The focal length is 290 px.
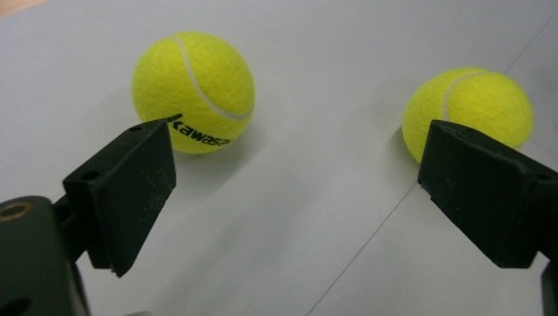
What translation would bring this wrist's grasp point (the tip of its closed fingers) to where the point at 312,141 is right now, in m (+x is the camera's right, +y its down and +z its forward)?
(0.018, -0.007, 0.088)

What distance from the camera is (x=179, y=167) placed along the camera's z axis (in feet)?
0.58

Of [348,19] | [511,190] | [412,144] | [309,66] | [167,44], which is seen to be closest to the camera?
[511,190]

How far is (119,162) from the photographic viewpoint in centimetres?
6.9

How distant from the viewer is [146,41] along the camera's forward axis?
0.22 m

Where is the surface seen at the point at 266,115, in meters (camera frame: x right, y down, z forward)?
(-0.009, -0.030, 0.201)

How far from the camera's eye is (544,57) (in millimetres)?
274

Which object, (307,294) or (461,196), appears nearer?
(461,196)

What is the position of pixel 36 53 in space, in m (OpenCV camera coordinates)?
(-0.176, -0.076, 0.205)

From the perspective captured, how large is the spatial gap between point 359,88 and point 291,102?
0.188 feet

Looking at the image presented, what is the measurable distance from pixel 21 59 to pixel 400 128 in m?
0.28

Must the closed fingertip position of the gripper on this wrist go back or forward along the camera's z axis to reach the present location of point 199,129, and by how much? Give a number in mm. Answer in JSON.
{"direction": "forward", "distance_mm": 33}

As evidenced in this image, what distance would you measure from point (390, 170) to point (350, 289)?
0.08m

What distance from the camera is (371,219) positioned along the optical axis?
0.17m

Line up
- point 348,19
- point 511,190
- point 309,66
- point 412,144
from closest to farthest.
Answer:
1. point 511,190
2. point 412,144
3. point 309,66
4. point 348,19

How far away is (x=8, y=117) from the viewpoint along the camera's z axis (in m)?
0.18

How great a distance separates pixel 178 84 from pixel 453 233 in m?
0.18

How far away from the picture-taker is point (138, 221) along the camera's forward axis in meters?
0.08

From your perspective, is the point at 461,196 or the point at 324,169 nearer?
the point at 461,196

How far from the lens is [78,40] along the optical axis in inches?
8.48

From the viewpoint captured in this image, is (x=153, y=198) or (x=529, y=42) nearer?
(x=153, y=198)

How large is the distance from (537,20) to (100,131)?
0.43 metres

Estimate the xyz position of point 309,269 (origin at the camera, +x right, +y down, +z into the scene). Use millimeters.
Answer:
(17, 61, 156)

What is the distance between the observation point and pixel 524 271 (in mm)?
171

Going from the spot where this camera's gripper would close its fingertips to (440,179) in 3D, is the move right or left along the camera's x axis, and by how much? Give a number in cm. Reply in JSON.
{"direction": "right", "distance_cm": 4.5}

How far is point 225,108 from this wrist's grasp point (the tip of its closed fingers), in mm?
50

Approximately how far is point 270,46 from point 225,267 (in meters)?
0.17
